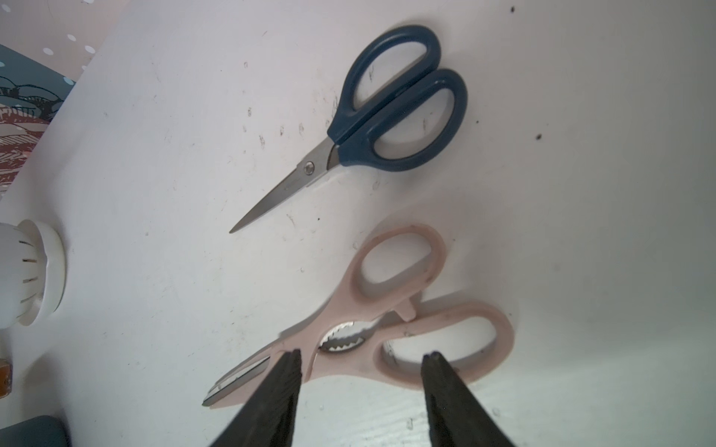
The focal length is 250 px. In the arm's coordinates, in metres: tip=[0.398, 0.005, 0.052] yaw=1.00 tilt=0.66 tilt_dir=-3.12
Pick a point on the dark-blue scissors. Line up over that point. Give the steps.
Dark-blue scissors: pixel (359, 126)
Going straight down, the gripper lands at: (387, 333)
Gap right in the image ≈ -0.013 m
Gap up in the image ≈ 0.102 m
Image right, in the arm's axes = (cos(yaw), sin(yaw)) = (cos(1.00), sin(1.00)) = (0.540, 0.841)
Image up, in the arm's axes = (-sin(yaw), cos(yaw)) = (-0.841, 0.540)
Move = gap right × image right + gap up × image up = -0.013 × (0.540, 0.841) + 0.102 × (-0.841, 0.540) = (-0.093, 0.044) m
New position = tip + move = (0.398, 0.005) + (-0.093, 0.044) = (0.305, 0.049) m
Distance to move = √((-0.093)² + 0.044²) = 0.103 m
Lined up to begin with (within 0.02 m)? 0.103 ≥ 0.02, so no
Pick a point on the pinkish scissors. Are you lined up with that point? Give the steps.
Pinkish scissors: pixel (354, 359)
Going straight down, the gripper lands at: (387, 333)
Gap right in the image ≈ -0.019 m
Gap up in the image ≈ -0.016 m
Image right, in the arm's axes = (cos(yaw), sin(yaw)) = (cos(1.00), sin(1.00)) = (0.540, 0.841)
Image up, in the arm's axes = (-sin(yaw), cos(yaw)) = (-0.841, 0.540)
Move = gap right × image right + gap up × image up = -0.019 × (0.540, 0.841) + (-0.016) × (-0.841, 0.540) = (0.003, -0.025) m
New position = tip + move = (0.398, 0.005) + (0.003, -0.025) = (0.401, -0.020) m
Distance to move = √(0.003² + (-0.025)²) = 0.025 m
Lined up (within 0.02 m)? 0.025 ≥ 0.02, so no
